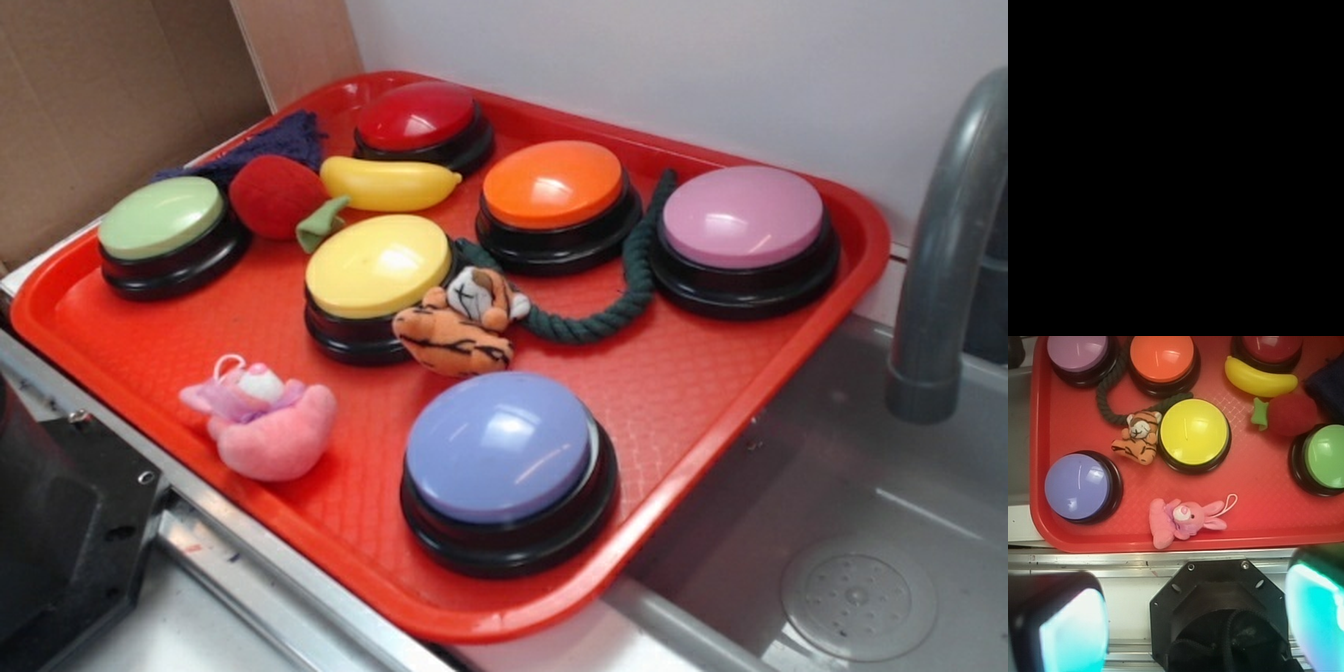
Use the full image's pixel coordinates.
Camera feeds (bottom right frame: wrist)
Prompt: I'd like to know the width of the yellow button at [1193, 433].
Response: Just about 8.0 cm.

